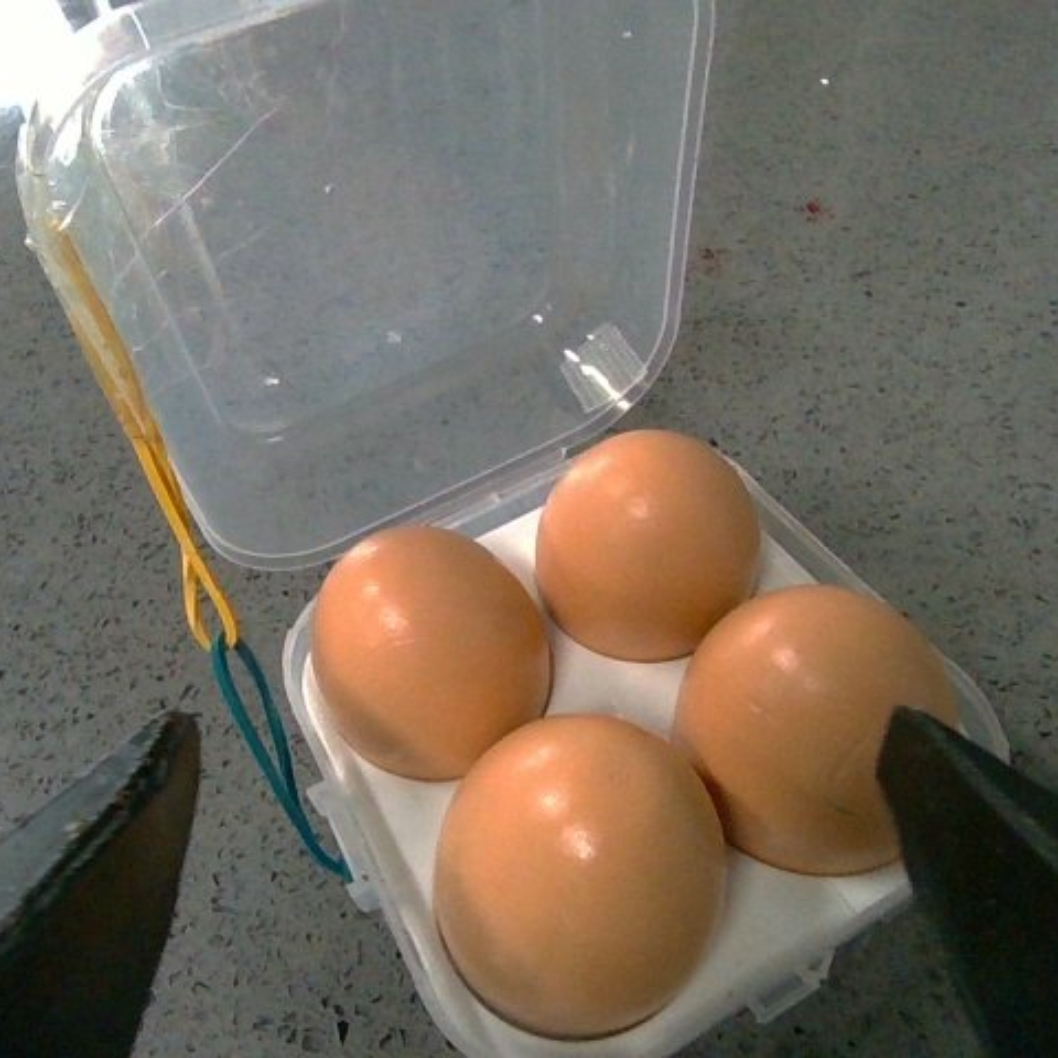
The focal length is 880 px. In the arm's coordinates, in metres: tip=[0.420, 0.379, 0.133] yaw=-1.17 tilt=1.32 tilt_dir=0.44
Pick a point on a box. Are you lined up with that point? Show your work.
Box: pixel (746, 968)
Going straight down, the gripper lands at: (531, 804)
Offset right in the picture ~ 0.027 m
Offset up in the picture ~ -0.011 m
Picture right, in the arm's axes = (cos(yaw), sin(yaw)) = (cos(-1.17), sin(-1.17)) = (0.390, -0.921)
Picture up, in the arm's axes = (-sin(yaw), cos(yaw)) = (0.921, 0.390)
Move = offset right * picture right + offset up * picture up = 0.027 * (0.390, -0.921) + (-0.011) * (0.921, 0.390) = (0.000, -0.029) m
Goal = tip + move = (0.420, 0.379) + (0.000, -0.029) = (0.420, 0.350) m
Length of the move = sqrt(0.000**2 + (-0.029)**2) = 0.029 m
Lined up (within 0.02 m)? 0.029 >= 0.02, so no
